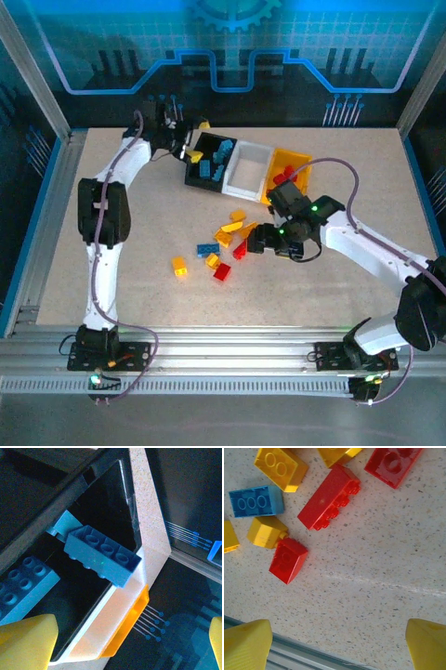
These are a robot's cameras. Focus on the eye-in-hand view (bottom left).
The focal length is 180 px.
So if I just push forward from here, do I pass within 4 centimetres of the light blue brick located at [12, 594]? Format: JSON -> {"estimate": false}
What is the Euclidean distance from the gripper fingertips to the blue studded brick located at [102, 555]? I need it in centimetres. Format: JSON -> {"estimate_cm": 7}
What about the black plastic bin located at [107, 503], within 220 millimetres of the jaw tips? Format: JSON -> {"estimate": true}
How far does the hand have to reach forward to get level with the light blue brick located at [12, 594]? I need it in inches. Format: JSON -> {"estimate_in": 2}
